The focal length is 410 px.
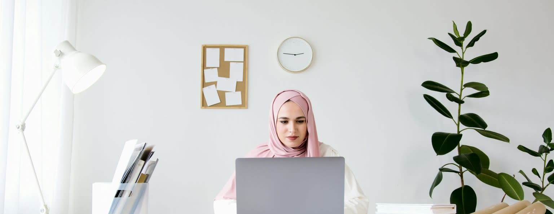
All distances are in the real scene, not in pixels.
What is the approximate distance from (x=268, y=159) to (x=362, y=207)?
0.66 metres

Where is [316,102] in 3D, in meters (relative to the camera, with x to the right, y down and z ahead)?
(0.29, -0.03, 3.02)

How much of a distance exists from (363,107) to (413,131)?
406mm

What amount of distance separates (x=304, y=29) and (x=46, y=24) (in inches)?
67.4

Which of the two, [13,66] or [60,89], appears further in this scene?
[60,89]

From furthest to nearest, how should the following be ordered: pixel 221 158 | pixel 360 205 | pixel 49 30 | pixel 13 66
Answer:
pixel 221 158, pixel 49 30, pixel 13 66, pixel 360 205

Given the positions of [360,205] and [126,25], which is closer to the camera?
[360,205]

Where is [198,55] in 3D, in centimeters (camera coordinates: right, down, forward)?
(-58, -38, 302)

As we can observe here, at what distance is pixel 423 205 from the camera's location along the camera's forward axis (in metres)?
1.24

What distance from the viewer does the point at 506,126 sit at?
306 centimetres

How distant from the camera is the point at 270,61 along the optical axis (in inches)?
119

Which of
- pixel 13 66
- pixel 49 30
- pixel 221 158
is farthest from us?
pixel 221 158

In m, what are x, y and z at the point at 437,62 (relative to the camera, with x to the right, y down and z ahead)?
(1.20, -0.33, 3.06)

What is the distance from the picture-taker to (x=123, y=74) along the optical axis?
2990 millimetres

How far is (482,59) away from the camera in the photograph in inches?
107

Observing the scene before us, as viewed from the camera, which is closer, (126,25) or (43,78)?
(43,78)

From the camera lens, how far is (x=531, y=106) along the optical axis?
308 cm

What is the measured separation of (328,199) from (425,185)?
6.90ft

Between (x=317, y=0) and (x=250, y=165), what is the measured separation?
2159mm

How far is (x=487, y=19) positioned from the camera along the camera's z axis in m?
3.11

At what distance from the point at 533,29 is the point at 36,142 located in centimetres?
351

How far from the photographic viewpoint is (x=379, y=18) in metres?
3.08

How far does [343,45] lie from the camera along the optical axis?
3057 mm
